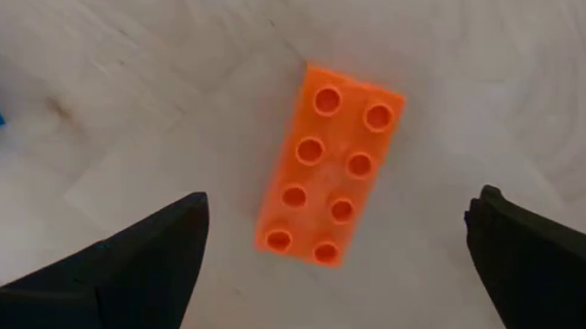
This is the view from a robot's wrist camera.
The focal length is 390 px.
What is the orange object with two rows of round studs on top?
It looks like a toy building brick.

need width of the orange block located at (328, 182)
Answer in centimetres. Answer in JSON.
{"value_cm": 2.9}

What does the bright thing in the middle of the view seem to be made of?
It seems to be made of plastic.

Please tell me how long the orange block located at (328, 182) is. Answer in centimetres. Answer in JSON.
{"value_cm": 5.9}

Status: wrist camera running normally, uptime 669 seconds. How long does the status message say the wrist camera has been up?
The status message says it has been up for 669 seconds.

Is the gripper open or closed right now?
The gripper is open, with a wide gap between its two dark fingers.

